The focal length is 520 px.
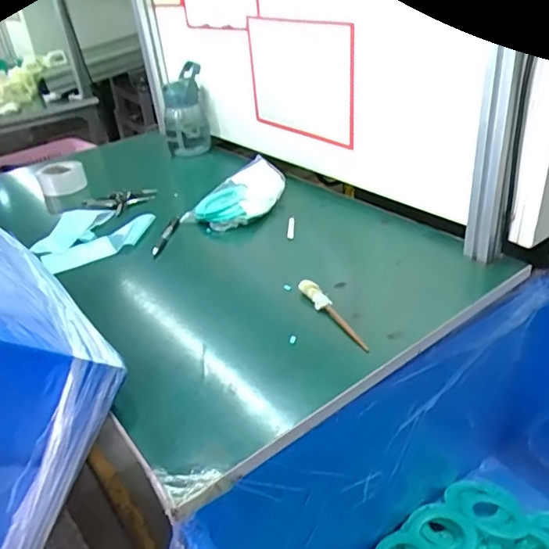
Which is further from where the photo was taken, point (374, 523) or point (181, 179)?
point (181, 179)

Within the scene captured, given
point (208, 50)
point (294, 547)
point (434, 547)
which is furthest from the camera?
point (208, 50)

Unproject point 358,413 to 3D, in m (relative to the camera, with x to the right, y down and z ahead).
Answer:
(0.108, 0.179, 0.672)

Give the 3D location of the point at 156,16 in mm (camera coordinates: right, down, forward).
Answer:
(-331, -722, 1454)

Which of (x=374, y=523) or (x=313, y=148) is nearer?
(x=374, y=523)

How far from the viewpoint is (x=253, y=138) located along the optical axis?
4.581ft

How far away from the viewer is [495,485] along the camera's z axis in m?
0.966

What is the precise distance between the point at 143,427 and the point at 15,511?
0.526ft

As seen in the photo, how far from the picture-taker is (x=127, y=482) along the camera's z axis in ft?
4.409

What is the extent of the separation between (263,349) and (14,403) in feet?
0.973

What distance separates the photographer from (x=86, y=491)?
1322mm

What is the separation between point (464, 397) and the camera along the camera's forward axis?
86.3cm

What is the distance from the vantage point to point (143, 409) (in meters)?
0.612

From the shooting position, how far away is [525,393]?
0.938 m

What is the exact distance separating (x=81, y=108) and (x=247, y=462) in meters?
2.219

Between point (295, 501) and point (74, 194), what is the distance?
36.76 inches

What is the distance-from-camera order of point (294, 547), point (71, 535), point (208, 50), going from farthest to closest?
1. point (208, 50)
2. point (71, 535)
3. point (294, 547)

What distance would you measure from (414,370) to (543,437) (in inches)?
17.42

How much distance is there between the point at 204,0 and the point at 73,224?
649 mm

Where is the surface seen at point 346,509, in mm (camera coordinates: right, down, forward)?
(103, 338, 750)

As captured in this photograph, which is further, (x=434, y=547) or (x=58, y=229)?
(x=58, y=229)

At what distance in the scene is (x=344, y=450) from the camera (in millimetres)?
689

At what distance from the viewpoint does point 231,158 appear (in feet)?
4.738
